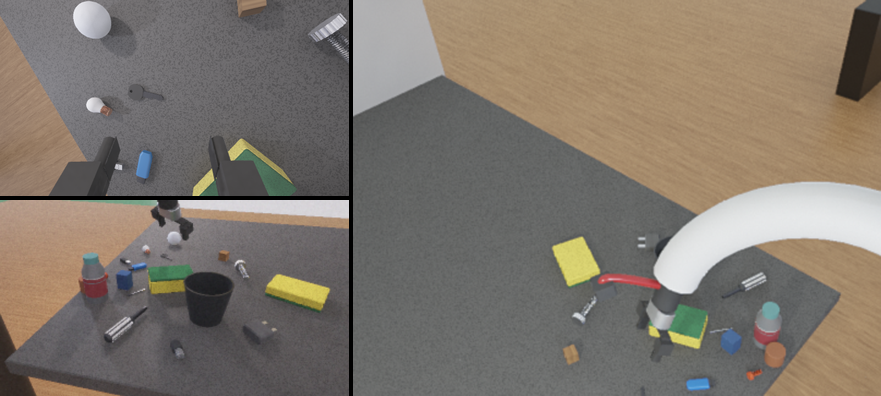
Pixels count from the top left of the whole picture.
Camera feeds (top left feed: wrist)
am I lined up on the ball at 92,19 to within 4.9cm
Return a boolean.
False
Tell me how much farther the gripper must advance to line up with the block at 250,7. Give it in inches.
4.1in
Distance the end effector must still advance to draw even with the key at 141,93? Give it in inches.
4.1in
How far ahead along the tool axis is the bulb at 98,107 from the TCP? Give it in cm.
9.4cm
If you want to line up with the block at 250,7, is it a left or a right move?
Right
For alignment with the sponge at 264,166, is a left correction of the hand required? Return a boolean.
False
